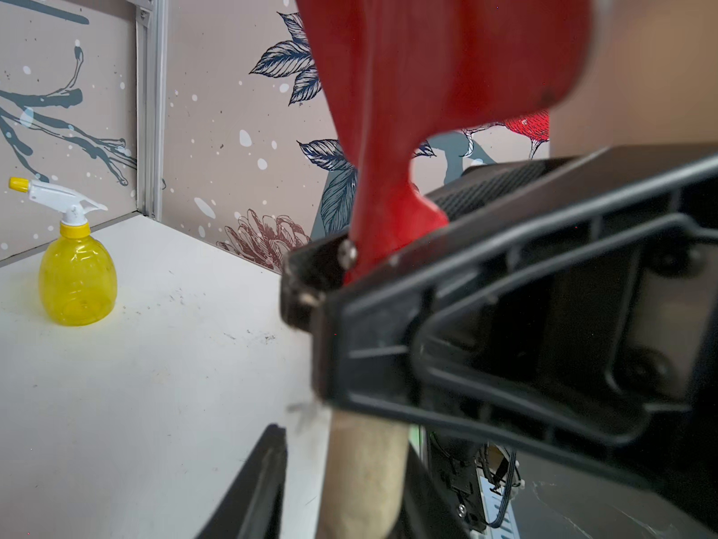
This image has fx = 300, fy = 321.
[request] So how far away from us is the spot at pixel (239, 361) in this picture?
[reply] About 18.3 inches from the camera.
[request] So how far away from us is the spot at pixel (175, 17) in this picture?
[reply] About 22.5 inches from the camera.
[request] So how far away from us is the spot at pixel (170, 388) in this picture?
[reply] About 15.4 inches from the camera.
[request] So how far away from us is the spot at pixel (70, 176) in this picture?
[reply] About 22.1 inches from the camera.
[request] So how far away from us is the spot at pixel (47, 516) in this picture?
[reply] About 10.1 inches from the camera.
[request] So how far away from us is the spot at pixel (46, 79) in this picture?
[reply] About 18.5 inches from the camera.
